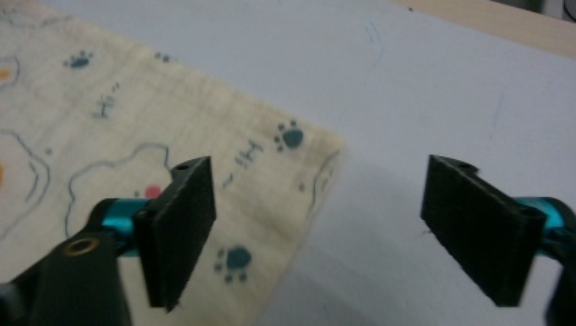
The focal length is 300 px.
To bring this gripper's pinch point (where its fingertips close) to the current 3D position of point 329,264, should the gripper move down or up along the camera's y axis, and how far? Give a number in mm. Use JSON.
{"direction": "down", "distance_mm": 35}

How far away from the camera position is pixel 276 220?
0.429 ft

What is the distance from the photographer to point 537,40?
0.187m

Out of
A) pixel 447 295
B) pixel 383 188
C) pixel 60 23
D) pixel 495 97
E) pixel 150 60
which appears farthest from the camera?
pixel 60 23

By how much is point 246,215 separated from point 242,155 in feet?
0.103

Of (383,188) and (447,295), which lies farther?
(383,188)

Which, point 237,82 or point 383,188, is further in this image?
point 237,82

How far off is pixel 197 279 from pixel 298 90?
110 millimetres

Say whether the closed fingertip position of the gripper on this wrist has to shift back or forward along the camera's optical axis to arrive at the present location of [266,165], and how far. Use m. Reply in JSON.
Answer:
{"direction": "forward", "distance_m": 0.033}

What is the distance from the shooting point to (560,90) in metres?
0.165

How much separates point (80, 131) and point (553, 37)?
0.960 ft

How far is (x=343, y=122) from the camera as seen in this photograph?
157 millimetres

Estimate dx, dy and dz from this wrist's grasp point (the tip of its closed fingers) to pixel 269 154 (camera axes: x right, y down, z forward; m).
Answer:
(-0.018, -0.011, 0.036)

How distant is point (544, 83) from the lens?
16.8 centimetres

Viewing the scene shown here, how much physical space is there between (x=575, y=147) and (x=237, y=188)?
169 millimetres

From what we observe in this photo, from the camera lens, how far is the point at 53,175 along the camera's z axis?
0.474 feet

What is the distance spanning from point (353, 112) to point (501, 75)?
0.307 ft

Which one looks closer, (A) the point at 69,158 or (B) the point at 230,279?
(B) the point at 230,279

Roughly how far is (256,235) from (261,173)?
3.0 centimetres

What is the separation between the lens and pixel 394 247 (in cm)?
12.4

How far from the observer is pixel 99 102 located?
0.168m

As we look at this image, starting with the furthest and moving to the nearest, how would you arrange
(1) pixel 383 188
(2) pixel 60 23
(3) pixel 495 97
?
1. (2) pixel 60 23
2. (3) pixel 495 97
3. (1) pixel 383 188

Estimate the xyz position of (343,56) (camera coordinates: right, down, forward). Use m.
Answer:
(0.034, -0.065, 0.182)

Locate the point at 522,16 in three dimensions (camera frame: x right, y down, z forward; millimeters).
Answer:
(169, -105, 212)

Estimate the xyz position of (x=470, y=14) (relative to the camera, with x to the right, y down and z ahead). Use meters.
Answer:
(0.127, -0.103, 0.203)

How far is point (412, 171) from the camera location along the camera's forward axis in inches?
5.57

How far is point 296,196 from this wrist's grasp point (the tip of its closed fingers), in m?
0.026
